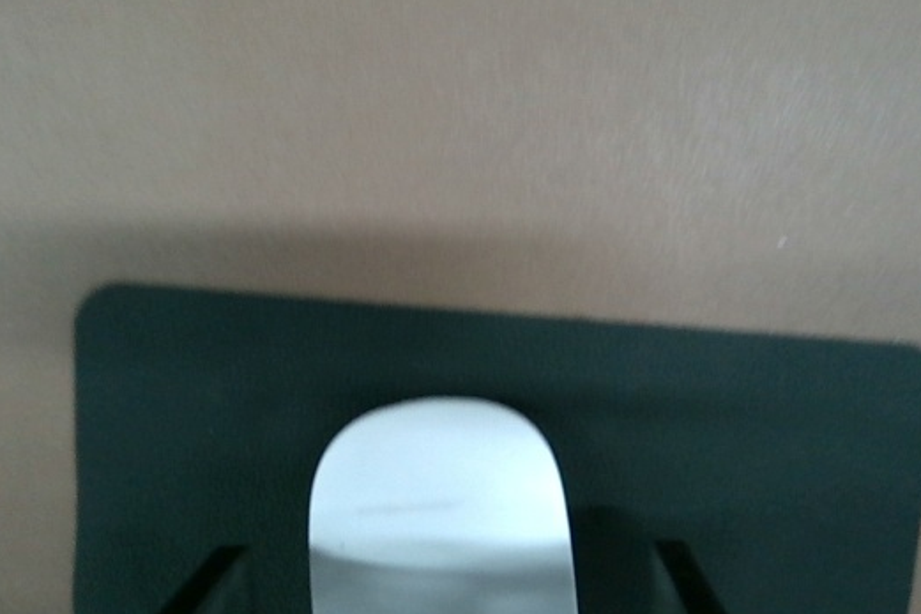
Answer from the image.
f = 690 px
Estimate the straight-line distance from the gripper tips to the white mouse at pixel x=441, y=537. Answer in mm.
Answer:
17
